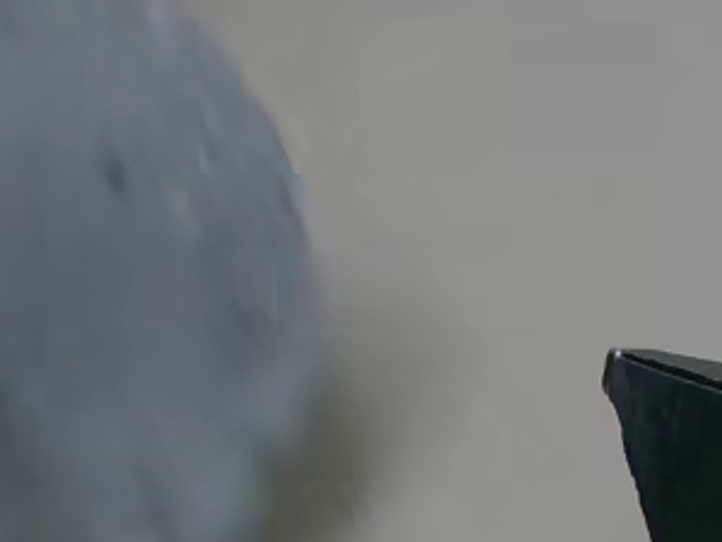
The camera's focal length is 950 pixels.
| depth of the spot at pixel (376, 509) | 6 inches |
| depth of the spot at pixel (369, 458) | 6 inches |
| depth of the spot at pixel (711, 497) | 3 inches |
| depth of the spot at pixel (699, 386) | 4 inches |
| depth of the spot at pixel (711, 495) | 3 inches |
